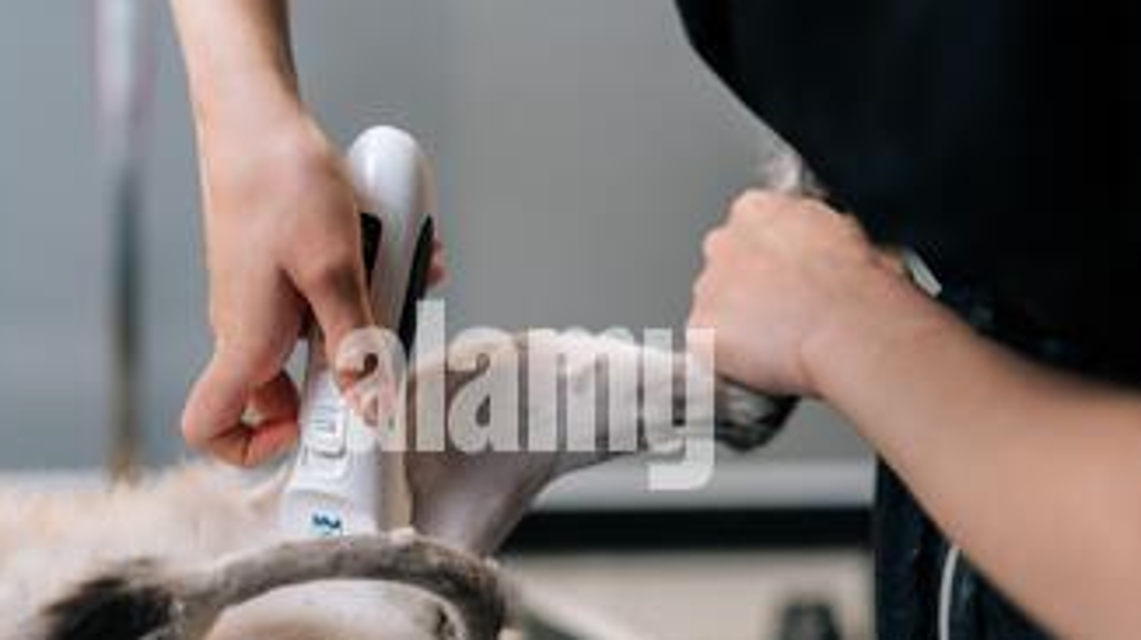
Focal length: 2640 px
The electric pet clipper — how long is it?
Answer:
about 160 millimetres
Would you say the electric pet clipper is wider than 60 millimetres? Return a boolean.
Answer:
false
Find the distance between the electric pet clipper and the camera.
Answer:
about 1049 millimetres
